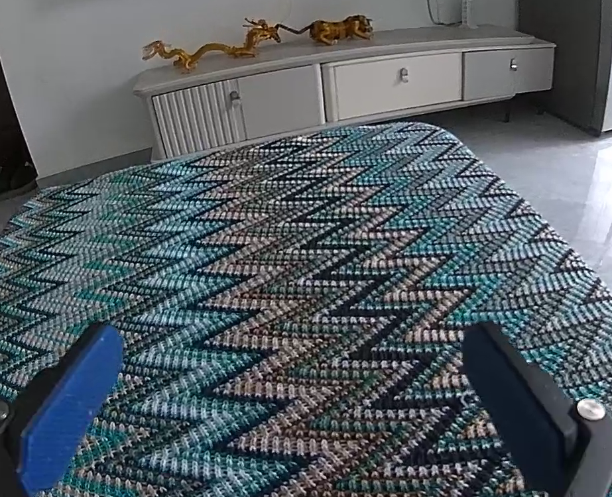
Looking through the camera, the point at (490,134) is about 153 cm away.
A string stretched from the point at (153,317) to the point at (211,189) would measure 18 cm.
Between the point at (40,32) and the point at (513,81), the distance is 198 cm.
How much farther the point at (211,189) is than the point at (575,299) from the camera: 18 cm.
